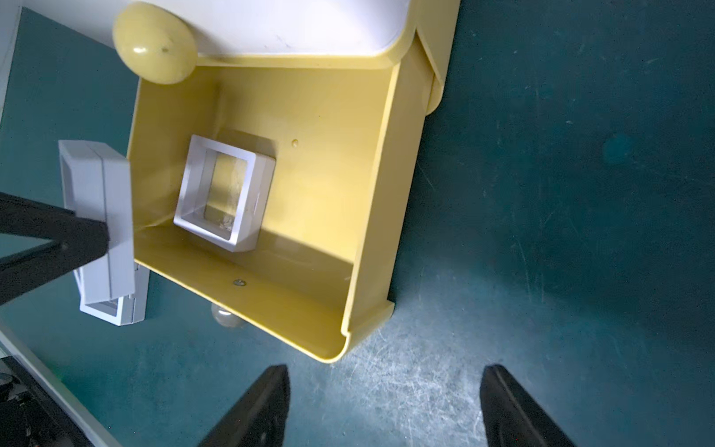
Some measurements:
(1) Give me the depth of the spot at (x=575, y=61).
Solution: Close to 15.5 centimetres.
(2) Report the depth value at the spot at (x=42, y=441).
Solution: It's about 34.6 centimetres away.
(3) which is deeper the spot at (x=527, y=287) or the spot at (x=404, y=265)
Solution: It's the spot at (x=404, y=265).
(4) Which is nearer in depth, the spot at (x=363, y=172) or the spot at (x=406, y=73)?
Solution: the spot at (x=406, y=73)
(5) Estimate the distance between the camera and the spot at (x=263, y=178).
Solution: Its depth is about 22.5 centimetres.
